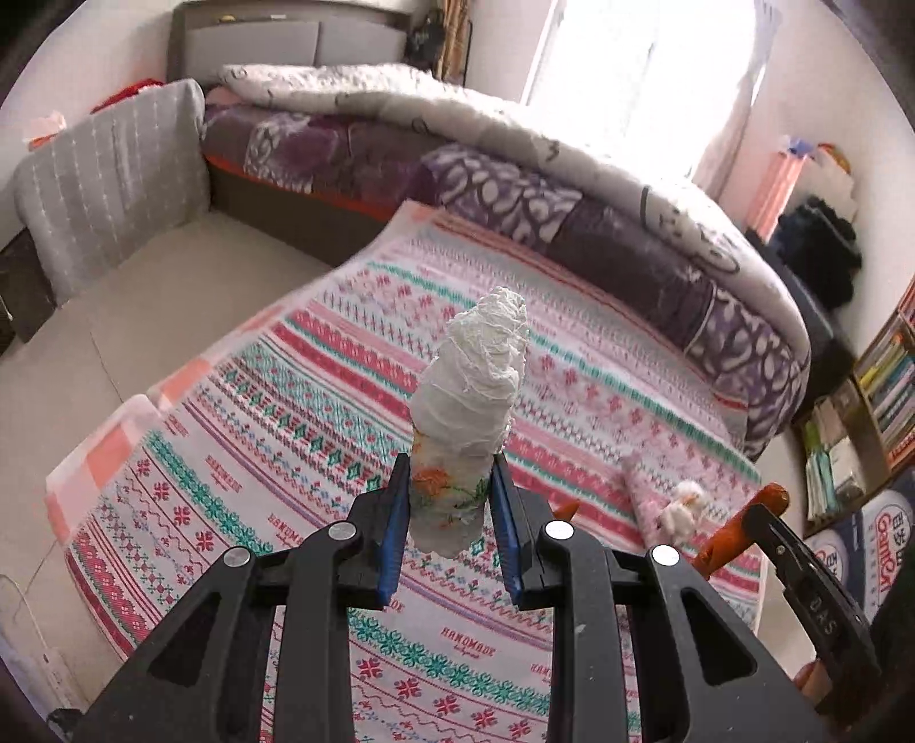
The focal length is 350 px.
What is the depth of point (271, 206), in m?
0.791
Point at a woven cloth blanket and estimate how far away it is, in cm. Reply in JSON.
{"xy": [321, 412], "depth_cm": 27.6}
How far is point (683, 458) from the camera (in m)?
0.322
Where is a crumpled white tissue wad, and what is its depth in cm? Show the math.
Location: (469, 400)
Opposite edges: (409, 404), (508, 431)
Size in the image = √((508 - 409)² + (431 - 404)²) = 103 px
Physical size ≈ 2.9 cm
Depth = focal length · physical size / size in the image = 350 · 2.9 / 103 = 9.9 cm
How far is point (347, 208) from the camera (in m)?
0.644
